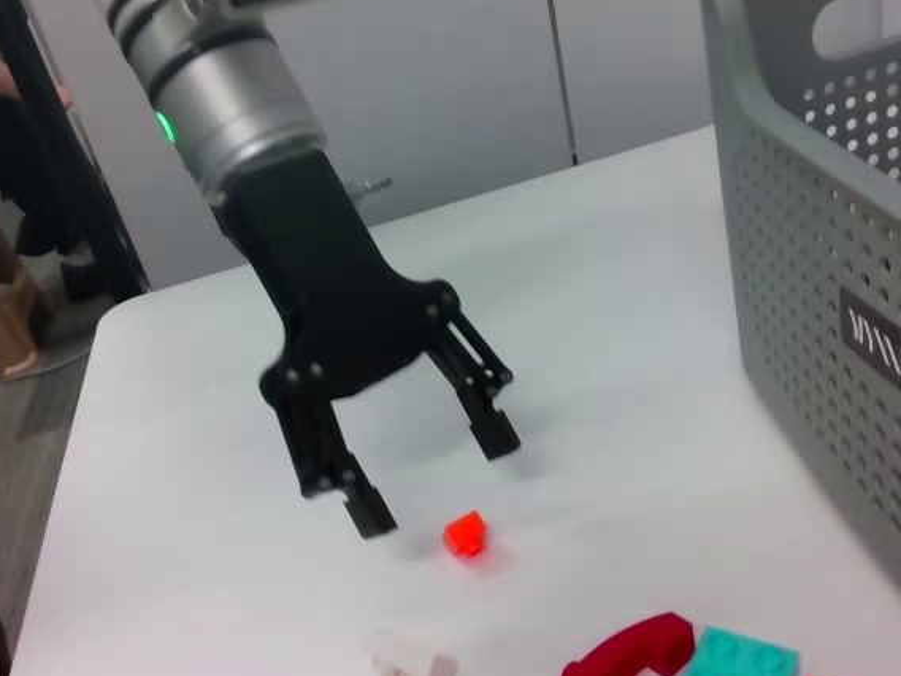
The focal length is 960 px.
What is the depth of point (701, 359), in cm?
47.3
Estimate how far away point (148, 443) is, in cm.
53.4
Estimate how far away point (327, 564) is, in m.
0.420
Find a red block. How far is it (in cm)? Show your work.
Location: (467, 535)
Endpoints: (447, 548), (487, 528)
Span in the image = sqrt((487 - 447)^2 + (548 - 528)^2) = 45 px
Physical span ≈ 1.9 cm
Depth = focal length * physical span / span in the image = 960 * 1.9 / 45 = 40.5 cm
